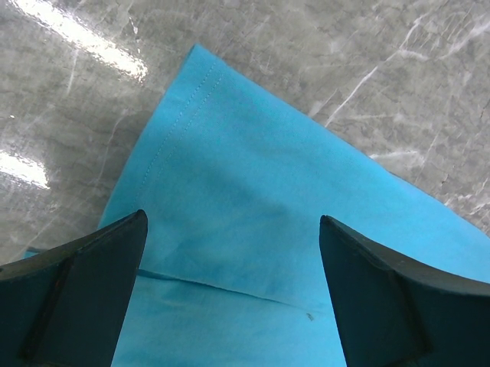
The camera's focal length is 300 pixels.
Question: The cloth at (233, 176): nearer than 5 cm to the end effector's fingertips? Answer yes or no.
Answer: yes

